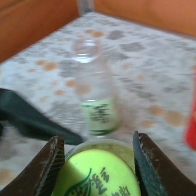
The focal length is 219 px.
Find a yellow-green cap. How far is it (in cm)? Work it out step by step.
Position in the image: (95, 180)
Edge pixels: (57, 177), (135, 177)
Size in the image = 135 - 57 = 78 px
Real size ≈ 2.8 cm
Distance from the camera = focal length * real size / size in the image = 219 * 2.8 / 78 = 7.9 cm
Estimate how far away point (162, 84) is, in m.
0.492
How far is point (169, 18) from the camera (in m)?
0.675
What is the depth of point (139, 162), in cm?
8.3
